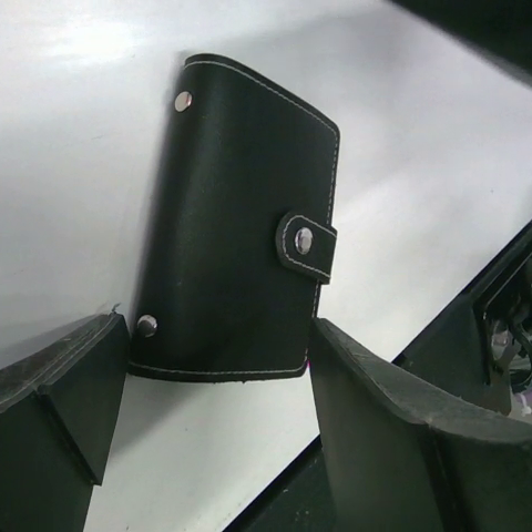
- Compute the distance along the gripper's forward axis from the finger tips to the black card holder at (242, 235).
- 3.1 cm ahead.
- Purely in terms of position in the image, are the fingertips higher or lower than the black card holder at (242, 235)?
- In the image, the fingertips appear lower than the black card holder at (242, 235).
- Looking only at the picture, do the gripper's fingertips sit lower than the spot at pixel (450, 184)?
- Yes.
